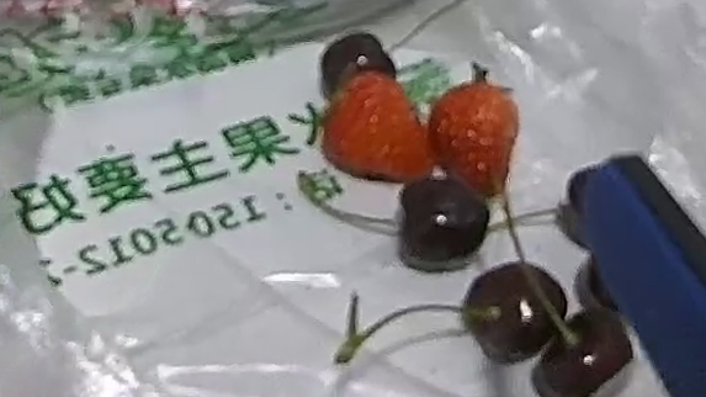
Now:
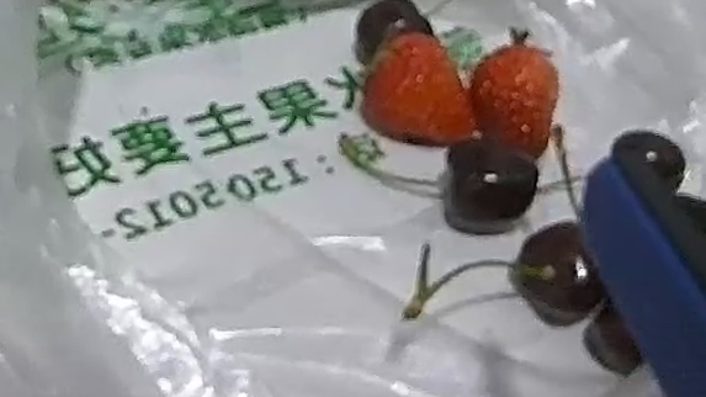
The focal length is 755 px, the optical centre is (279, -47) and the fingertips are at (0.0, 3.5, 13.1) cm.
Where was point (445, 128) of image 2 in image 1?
[401, 166]
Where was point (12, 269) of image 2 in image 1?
out of view
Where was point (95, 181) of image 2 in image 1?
[61, 219]
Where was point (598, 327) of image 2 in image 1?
[544, 366]
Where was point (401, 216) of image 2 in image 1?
[355, 253]
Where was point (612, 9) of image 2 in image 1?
[579, 40]
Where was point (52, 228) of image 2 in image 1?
[4, 273]
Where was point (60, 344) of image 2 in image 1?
[4, 385]
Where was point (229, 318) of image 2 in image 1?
[178, 354]
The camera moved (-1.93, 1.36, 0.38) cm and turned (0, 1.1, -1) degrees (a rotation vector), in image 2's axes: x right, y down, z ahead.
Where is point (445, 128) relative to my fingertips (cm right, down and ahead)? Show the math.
In image 1: (401, 166)
Lens distortion: small
Corrected for the turn = (401, 166) rotated by (0, -1.1, 1) degrees = (382, 167)
Parallax in x = 382 - 445 = -63 px
Pixels from centre = 382 - 279 = 103 px
Depth = (focal length · move right - pixels from centre · move ahead) / parallax = (755 · (-1.93) - 103 · 0.38) / (-63) = (-1457.15 - 39.14) / (-63) = -1496.29 / (-63) = 23.8 cm
Right of the camera ≈ 5.4 cm
Down from the camera ≈ 5.7 cm
Offset = (right, down, depth) - fingertips = (5.4, 5.7, 23.8) - (0.0, 3.5, 13.1) = (5.4, 2.2, 10.7) cm
Between the fingers? no
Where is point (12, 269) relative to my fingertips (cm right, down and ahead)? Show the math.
In image 1: out of view, so can't triangulate
Depth ≈ 14.3 cm
Right of the camera ≈ -5.7 cm
Down from the camera ≈ 6.7 cm
Offset = (right, down, depth) - fingertips = (-5.7, 6.7, 14.3) - (0.0, 3.5, 13.1) = (-5.7, 3.2, 1.2) cm
Between the fingers? no
